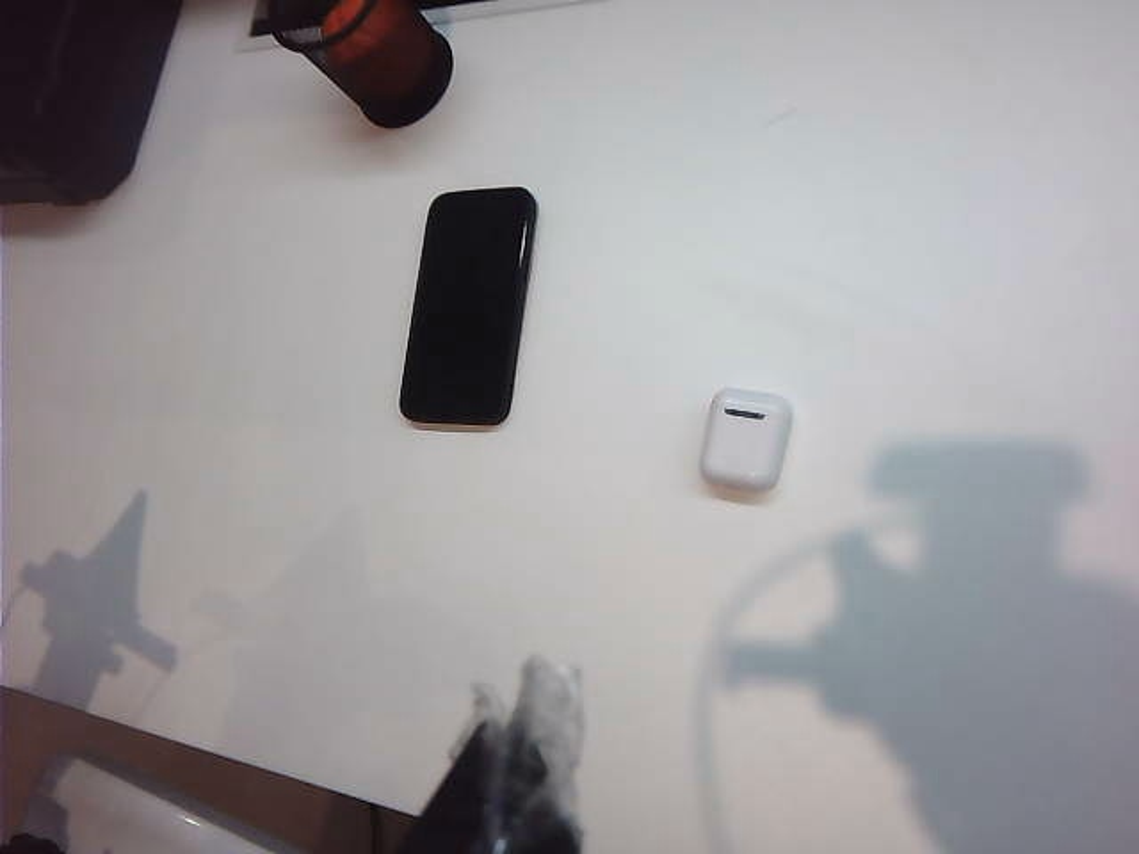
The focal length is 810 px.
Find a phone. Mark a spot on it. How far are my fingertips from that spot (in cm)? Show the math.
Where the fingertips would meet: pixel (504, 739), depth: about 9.6 cm
Phone: pixel (465, 333), depth: about 53.4 cm
Ahead = object depth - fingertip depth = 53.4 - 9.6 = 43.8 cm
Right of the fingertips: about -6.7 cm
Down from the fingertips: about -9.7 cm
Straight-line distance = sqrt(ahead^2 + right^2 + down^2) = sqrt(43.8^2 + (-6.7)^2 + (-9.7)^2) = 45.4 cm
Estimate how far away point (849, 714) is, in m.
0.406
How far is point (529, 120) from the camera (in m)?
0.569
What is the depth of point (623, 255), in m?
0.516
